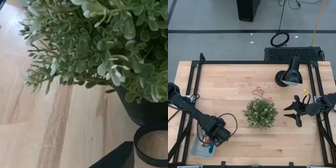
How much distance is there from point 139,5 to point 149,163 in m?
0.16

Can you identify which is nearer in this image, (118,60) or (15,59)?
(118,60)

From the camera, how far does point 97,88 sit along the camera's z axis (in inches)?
12.92

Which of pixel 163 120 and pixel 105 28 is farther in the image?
pixel 163 120

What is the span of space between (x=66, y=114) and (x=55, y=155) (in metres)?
0.06

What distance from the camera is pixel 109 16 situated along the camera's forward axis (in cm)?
12.3

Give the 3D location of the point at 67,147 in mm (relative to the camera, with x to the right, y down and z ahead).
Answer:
(-17, 67, 275)

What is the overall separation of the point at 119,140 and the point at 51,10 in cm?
15.1

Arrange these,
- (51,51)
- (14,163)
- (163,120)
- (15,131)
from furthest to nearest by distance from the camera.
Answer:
1. (15,131)
2. (14,163)
3. (163,120)
4. (51,51)

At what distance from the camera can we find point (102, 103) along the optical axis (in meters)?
0.31

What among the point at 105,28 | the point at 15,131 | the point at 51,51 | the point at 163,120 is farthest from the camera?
the point at 15,131

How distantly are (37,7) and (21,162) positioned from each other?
0.17 m

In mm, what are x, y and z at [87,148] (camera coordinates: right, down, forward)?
(4, 68, 266)

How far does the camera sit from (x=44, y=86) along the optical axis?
0.36 meters

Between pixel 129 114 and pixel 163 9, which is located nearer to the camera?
pixel 163 9

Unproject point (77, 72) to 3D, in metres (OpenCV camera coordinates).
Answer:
(-0.003, -0.007, 0.160)

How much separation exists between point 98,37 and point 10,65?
29.5 cm

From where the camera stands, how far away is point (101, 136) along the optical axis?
0.27m

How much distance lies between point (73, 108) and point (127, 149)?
225 mm

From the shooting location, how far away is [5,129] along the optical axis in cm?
32.2

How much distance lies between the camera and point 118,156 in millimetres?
85

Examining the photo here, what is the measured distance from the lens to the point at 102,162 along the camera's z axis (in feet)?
0.27

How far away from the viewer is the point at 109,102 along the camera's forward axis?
0.30m
